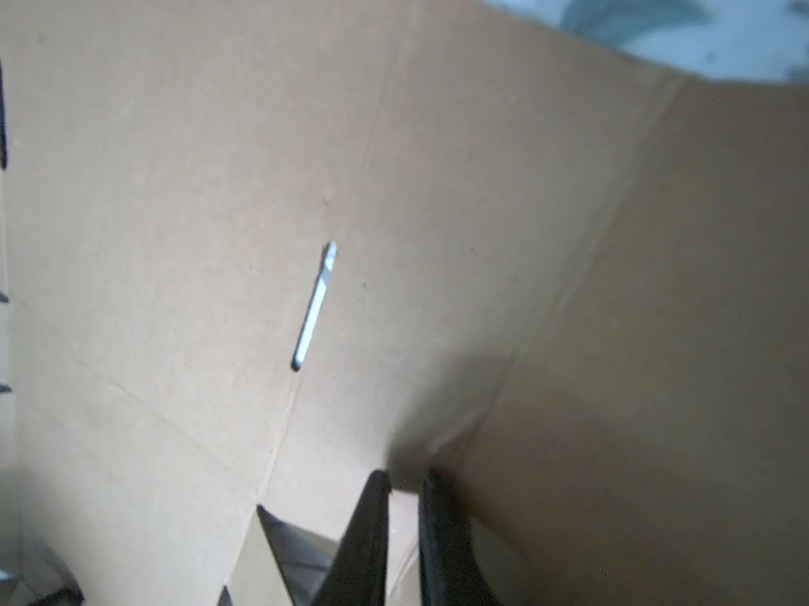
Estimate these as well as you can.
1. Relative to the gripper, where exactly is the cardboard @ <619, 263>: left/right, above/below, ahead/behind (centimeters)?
4.4cm to the right / 6.2cm up / 0.1cm forward.
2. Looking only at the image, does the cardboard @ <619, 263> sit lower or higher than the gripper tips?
Higher.
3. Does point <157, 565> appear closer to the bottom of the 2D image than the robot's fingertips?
Yes.
